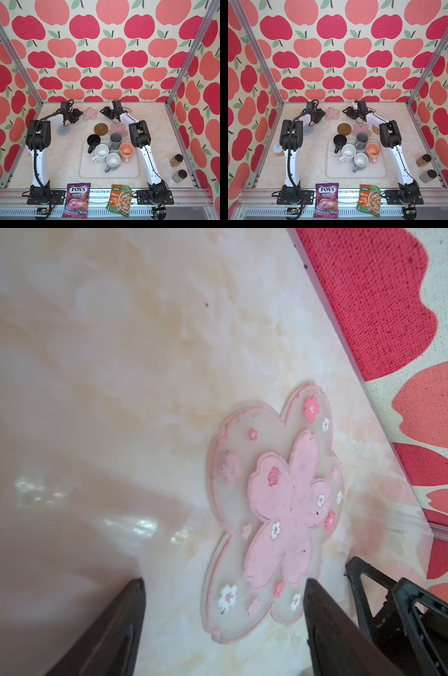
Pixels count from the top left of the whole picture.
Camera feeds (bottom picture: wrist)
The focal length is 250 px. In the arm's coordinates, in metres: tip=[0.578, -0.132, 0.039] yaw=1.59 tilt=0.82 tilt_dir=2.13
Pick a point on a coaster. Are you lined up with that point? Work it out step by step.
Coaster: at (277, 514)
Where the gripper would land if lowered straight down: (183, 565)
Offset right in the picture ≈ 0.068 m
Offset up in the picture ≈ 0.006 m
Picture right, in the arm's axes = (cos(yaw), sin(yaw)) = (cos(1.59), sin(1.59)) = (-0.019, 1.000)
Picture up, in the arm's axes = (-sin(yaw), cos(yaw)) = (-1.000, -0.019)
Move = offset right · picture right + offset up · picture up = 0.068 · (-0.019, 1.000) + 0.006 · (-1.000, -0.019) = (-0.007, 0.068) m
Goal = tip + move = (0.578, -0.132) + (-0.007, 0.068) = (0.571, -0.064) m
Distance to move = √((-0.007)² + 0.068²) = 0.068 m
Lined up (within 0.02 m)? 0.068 ≥ 0.02, so no
